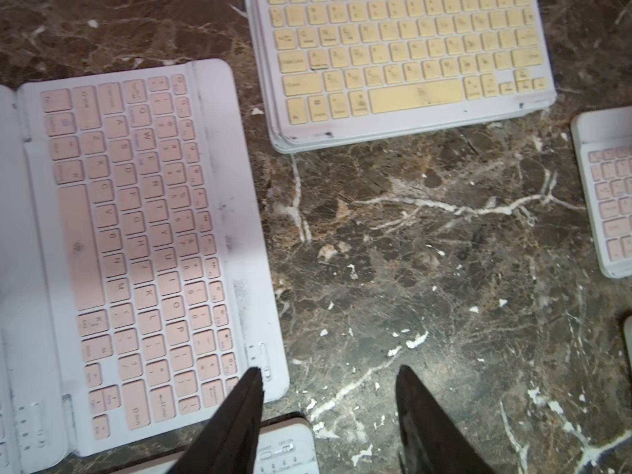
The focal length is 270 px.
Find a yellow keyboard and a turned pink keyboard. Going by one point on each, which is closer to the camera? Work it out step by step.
Yellow keyboard: at (350, 60), depth ≈ 21.5 cm
Turned pink keyboard: at (153, 307), depth ≈ 19.1 cm
Comparison: 19.1 < 21.5
Closer to the camera: turned pink keyboard
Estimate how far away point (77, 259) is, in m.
0.185
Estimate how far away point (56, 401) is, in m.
0.178
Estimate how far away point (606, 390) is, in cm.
24.5
